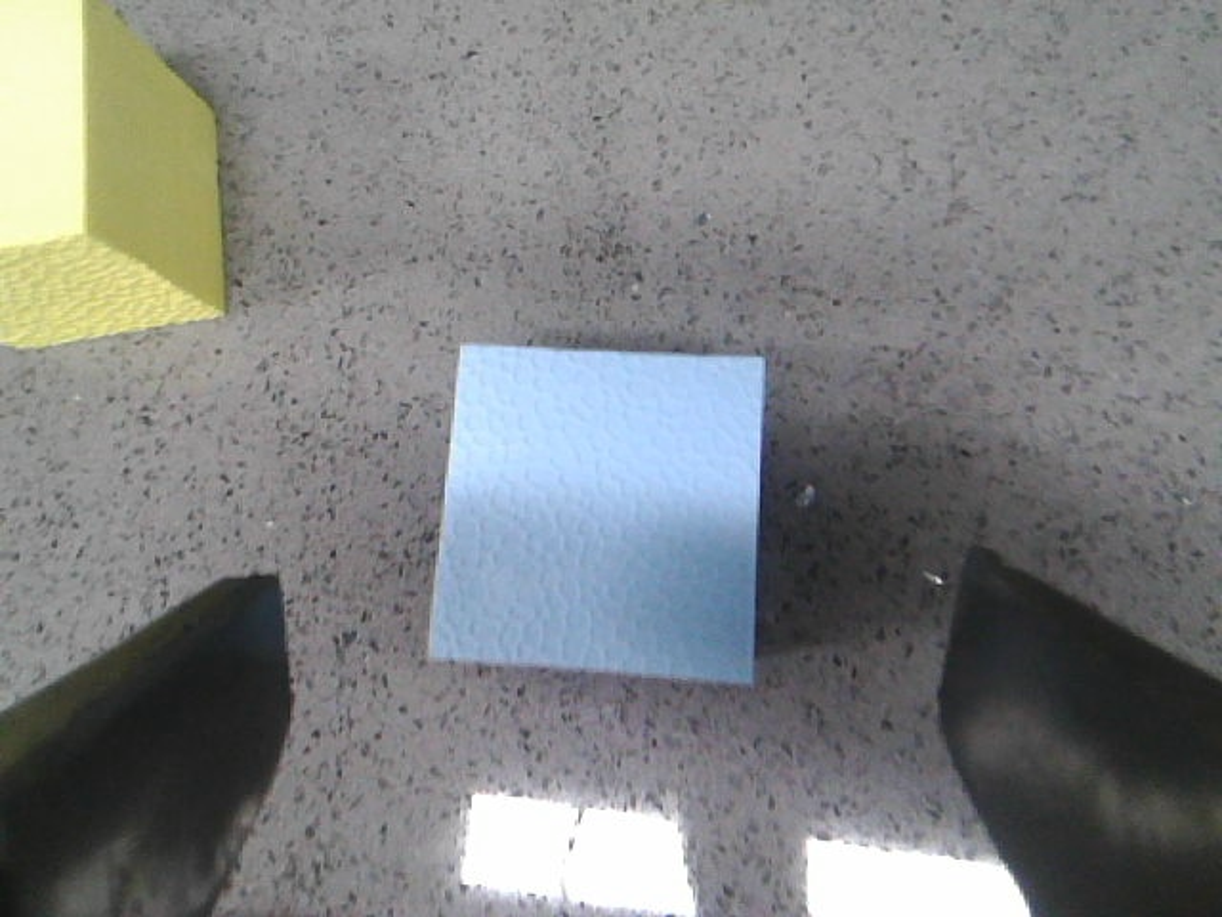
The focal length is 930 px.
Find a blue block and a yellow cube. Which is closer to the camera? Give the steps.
Blue block: at (600, 530), depth: about 17.4 cm
Yellow cube: at (107, 148), depth: about 21.4 cm
Compare the depths: 17.4 < 21.4
Closer: blue block
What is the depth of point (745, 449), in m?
0.175
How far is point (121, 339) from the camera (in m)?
0.262
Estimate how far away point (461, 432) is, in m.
0.181
